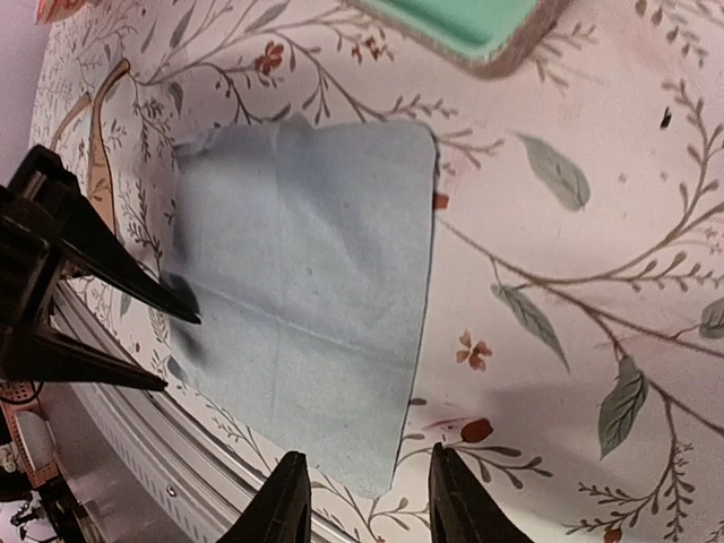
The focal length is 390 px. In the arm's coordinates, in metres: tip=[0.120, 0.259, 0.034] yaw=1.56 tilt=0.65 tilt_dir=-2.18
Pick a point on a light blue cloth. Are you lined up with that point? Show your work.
Light blue cloth: at (302, 234)
Where the gripper would land, going straight down: (416, 422)
Gap right in the image ≈ -0.044 m
Gap up in the image ≈ 0.061 m
Image right, in the arm's axes = (cos(yaw), sin(yaw)) = (cos(1.56), sin(1.56)) = (0.011, 1.000)
Image up, in the arm's axes = (-sin(yaw), cos(yaw)) = (-1.000, 0.011)
Move = gap right * image right + gap up * image up = -0.044 * (0.011, 1.000) + 0.061 * (-1.000, 0.011) = (-0.061, -0.043) m
New position = tip + move = (0.120, 0.259) + (-0.061, -0.043) = (0.059, 0.216) m
Length of the move = sqrt((-0.061)^2 + (-0.043)^2) = 0.075 m
Lined up (within 0.02 m)? 0.075 >= 0.02, so no
